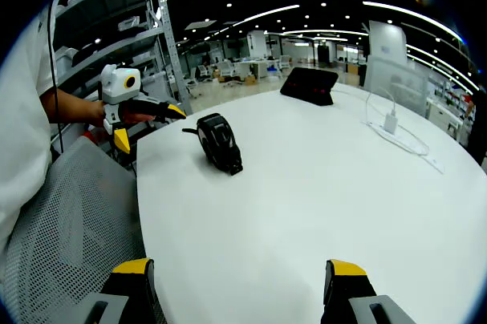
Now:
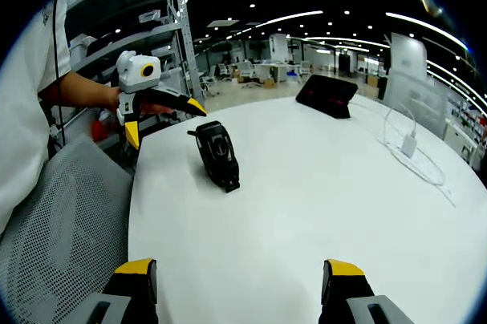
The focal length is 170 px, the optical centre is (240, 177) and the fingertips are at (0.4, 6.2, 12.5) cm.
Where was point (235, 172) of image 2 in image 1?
[237, 157]
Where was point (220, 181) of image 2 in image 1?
[224, 166]
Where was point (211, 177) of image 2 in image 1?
[215, 164]
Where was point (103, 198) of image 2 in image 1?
[109, 198]
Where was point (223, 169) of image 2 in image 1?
[226, 155]
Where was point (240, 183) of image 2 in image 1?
[243, 166]
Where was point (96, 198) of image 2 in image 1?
[102, 198]
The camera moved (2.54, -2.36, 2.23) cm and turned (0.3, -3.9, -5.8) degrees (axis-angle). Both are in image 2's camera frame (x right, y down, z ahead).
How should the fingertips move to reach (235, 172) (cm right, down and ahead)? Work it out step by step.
Same point in image 1: (237, 157)
Lens distortion: small
Without the rotation = (237, 157) rotated by (-0.3, 3.9, 5.8) degrees = (251, 158)
Disparity in x = 251 − 235 = 16 px
Pixels from centre = 251 − 240 = 11 px
Depth = (focal length × move right − pixels from centre × move ahead) ÷ disparity = (170 × 2.54 − 11 × 2.23) ÷ 16 = (431.8 − 24.53) ÷ 16 = 407.27 ÷ 16 = 25.5 cm
Right of the camera = (x − centre x) × depth ÷ focal length = (235 − 240) × 25.5 ÷ 170 = -0.8 cm
Down from the camera = (y − centre y) × depth ÷ focal length = (172 − 177) × 25.5 ÷ 170 = -0.8 cm
From the fingertips = (right, down, depth) − fingertips = (-0.8, -0.8, 25.5) − (0.4, 6.2, 12.5) = (-1.2, -7.0, 13.0) cm
Between the fingers? no
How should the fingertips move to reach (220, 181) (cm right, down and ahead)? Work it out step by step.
Same point in image 1: (224, 166)
Lens distortion: small
Without the rotation = (224, 166) rotated by (-0.3, 3.9, 5.8) degrees = (237, 166)
Disparity in x = 237 − 220 = 17 px
Pixels from centre = 237 − 240 = -3 px
Depth = (focal length × move right − pixels from centre × move ahead) ÷ disparity = (170 × 2.54 − (-3) × 2.23) ÷ 17 = (431.8 − (-6.69)) ÷ 17 = 438.49 ÷ 17 = 25.8 cm
Right of the camera = (x − centre x) × depth ÷ focal length = (220 − 240) × 25.8 ÷ 170 = -3.0 cm
Down from the camera = (y − centre y) × depth ÷ focal length = (181 − 177) × 25.8 ÷ 170 = 0.6 cm
From the fingertips = (right, down, depth) − fingertips = (-3.0, 0.6, 25.8) − (0.4, 6.2, 12.5) = (-3.4, -5.6, 13.3) cm
Between the fingers? no
